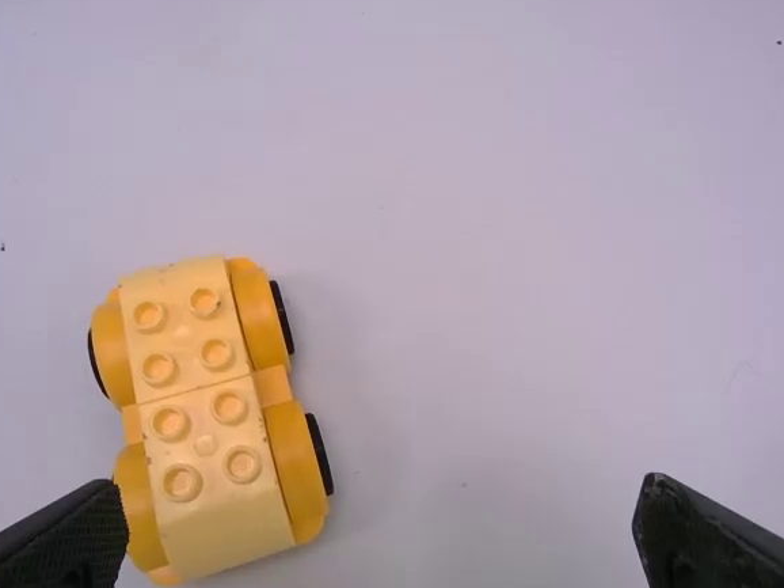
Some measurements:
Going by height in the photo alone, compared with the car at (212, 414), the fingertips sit lower.
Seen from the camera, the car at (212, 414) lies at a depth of 143 millimetres.
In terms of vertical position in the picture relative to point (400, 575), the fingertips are further up.
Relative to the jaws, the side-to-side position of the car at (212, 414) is 45 millimetres left.
